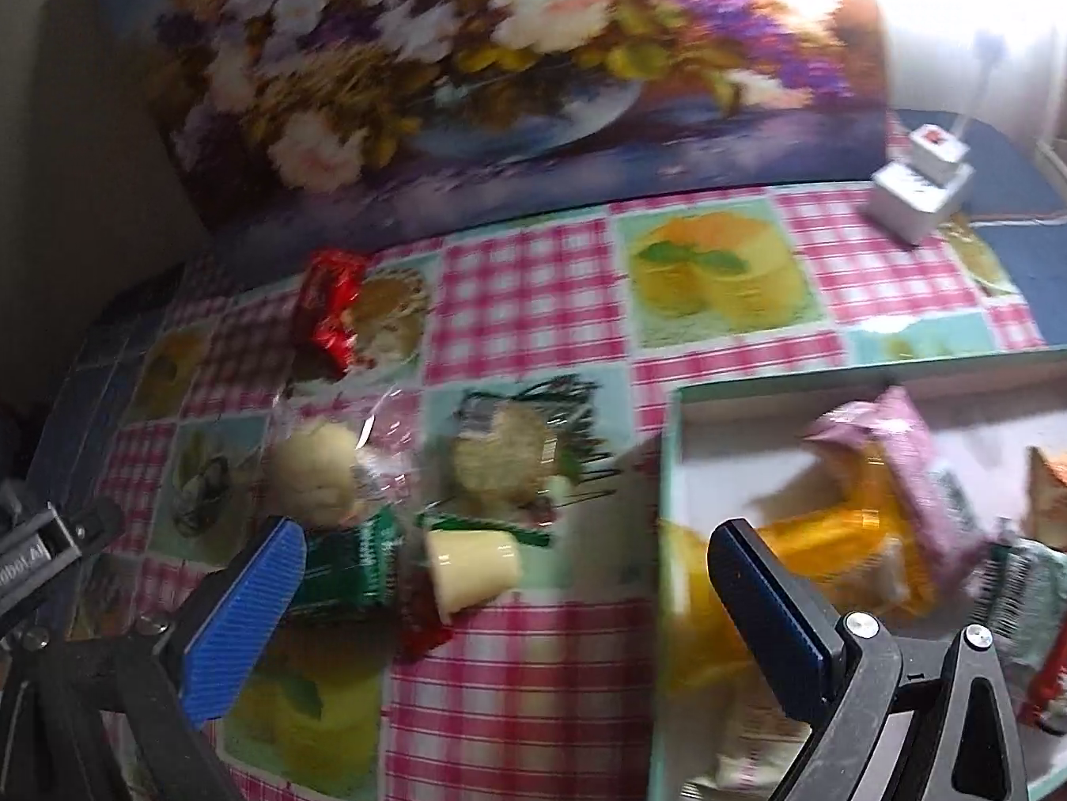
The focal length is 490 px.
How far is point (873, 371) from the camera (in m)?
0.18
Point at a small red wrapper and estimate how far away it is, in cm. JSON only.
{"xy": [333, 278], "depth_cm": 30.3}
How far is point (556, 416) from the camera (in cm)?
25.6
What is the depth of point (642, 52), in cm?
25.6
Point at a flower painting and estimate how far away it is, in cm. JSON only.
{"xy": [381, 31], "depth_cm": 26.5}
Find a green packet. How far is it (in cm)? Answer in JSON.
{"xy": [350, 567], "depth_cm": 20.4}
